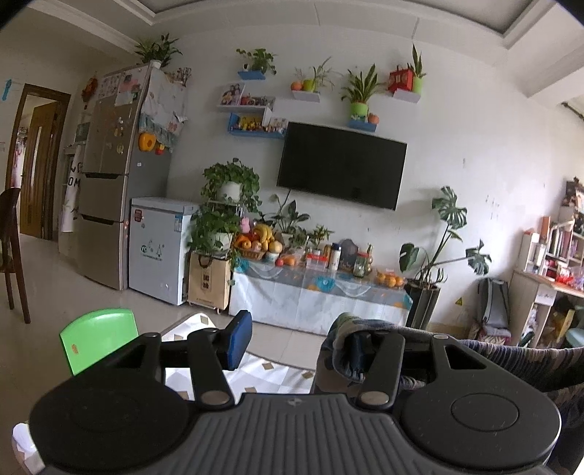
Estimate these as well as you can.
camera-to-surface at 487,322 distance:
1.64 metres.
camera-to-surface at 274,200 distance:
2.08 metres.
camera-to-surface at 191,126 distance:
2.10 metres.
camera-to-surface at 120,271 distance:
1.83 metres.
